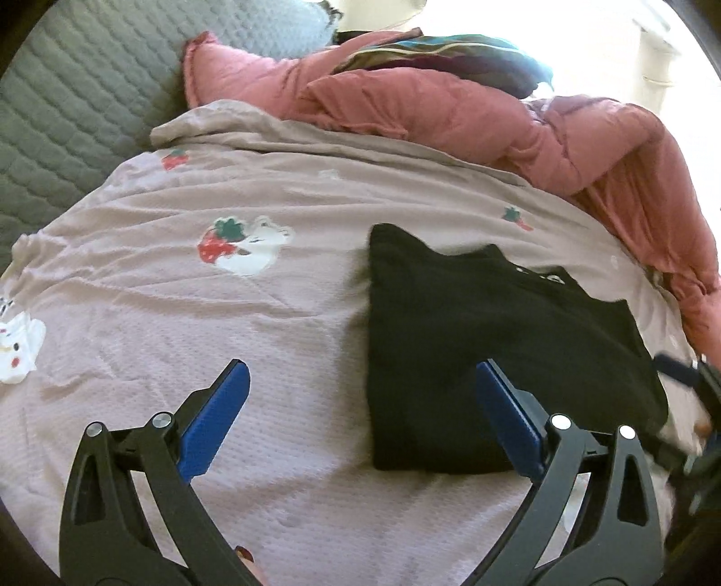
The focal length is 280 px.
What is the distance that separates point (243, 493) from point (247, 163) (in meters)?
0.422

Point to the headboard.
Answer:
(67,89)

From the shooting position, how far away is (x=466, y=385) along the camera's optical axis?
0.548ft

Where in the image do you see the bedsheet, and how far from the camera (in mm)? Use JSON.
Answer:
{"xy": [225, 324], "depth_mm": 193}

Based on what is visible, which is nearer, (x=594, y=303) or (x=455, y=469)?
(x=455, y=469)

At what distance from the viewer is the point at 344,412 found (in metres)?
0.164

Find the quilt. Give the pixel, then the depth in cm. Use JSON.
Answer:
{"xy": [451, 113], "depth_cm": 42.4}

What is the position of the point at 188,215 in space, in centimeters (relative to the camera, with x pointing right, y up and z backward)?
(-19.2, 8.1, -26.0)

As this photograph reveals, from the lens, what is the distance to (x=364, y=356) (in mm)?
197

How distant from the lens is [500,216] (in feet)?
1.321

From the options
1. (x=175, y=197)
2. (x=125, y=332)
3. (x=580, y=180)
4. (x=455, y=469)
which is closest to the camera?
(x=455, y=469)

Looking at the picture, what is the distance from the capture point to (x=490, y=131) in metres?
0.430

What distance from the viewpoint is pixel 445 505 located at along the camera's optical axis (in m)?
0.122

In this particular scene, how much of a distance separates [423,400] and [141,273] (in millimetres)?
264

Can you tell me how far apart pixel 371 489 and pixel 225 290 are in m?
0.186

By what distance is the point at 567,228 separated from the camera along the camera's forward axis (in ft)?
1.455

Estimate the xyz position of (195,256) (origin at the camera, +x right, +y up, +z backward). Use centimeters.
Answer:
(-15.8, 3.0, -23.1)

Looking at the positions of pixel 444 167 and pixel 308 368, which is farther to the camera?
pixel 444 167

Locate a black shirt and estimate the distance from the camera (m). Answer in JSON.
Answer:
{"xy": [486, 343], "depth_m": 0.198}

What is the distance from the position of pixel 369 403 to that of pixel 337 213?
0.728ft

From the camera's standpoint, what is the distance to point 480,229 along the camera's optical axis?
14.03 inches
